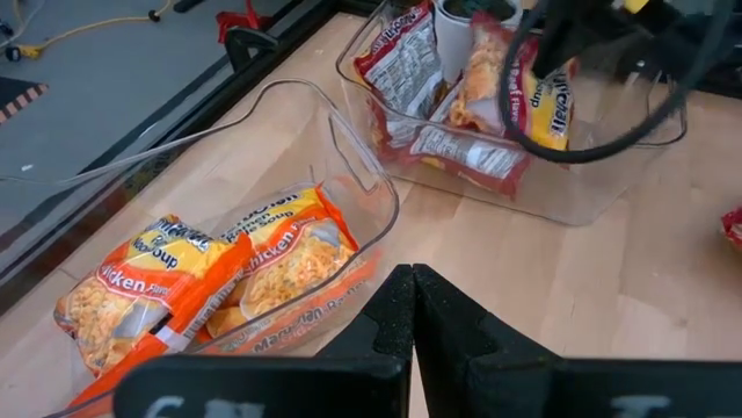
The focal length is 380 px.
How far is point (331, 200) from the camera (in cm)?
33.1
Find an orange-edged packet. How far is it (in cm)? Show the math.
Pixel: (132, 314)
Edge pixels: (78, 346), (244, 235)
Span in pixels = √((244 - 78)² + (346 - 235)²) = 200 px
Actual span ≈ 13.2 cm
Distance = focal length · actual span / span in pixels = 380 · 13.2 / 200 = 25.1 cm
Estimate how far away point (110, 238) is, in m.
0.351
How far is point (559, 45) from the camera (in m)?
0.305
